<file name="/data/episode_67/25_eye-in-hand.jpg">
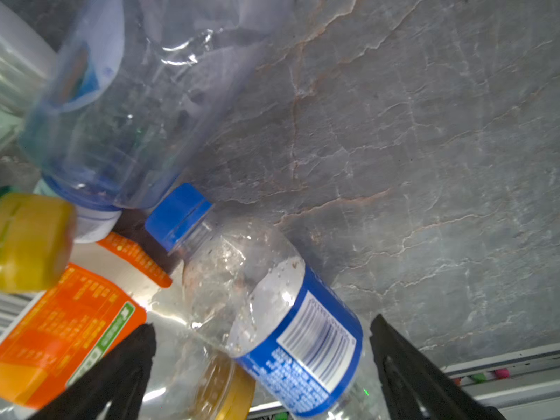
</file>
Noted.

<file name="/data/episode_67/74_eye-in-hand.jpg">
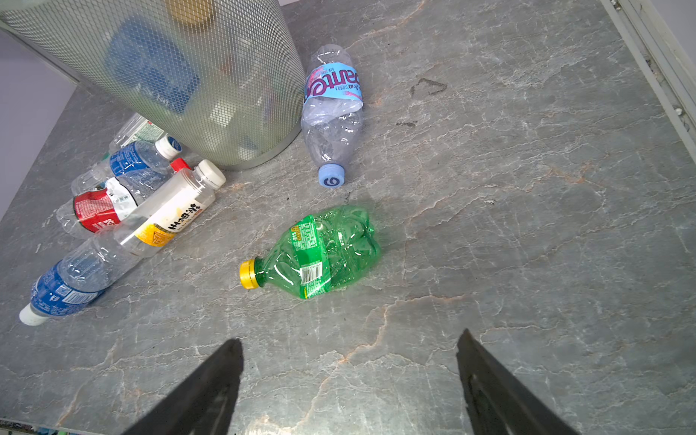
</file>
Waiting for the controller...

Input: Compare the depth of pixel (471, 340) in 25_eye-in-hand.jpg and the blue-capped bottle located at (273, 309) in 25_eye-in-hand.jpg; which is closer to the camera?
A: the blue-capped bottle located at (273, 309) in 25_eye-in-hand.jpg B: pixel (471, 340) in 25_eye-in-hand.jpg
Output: A
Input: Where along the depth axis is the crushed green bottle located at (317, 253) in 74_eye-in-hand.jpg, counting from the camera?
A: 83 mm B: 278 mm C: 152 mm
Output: B
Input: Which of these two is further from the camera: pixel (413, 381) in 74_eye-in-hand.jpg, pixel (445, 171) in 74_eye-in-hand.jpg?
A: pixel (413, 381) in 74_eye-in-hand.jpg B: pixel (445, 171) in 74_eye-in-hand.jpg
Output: B
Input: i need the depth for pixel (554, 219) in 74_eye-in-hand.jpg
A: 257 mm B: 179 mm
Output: A
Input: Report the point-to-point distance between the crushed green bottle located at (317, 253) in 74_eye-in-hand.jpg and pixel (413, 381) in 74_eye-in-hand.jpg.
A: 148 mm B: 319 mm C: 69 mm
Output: A
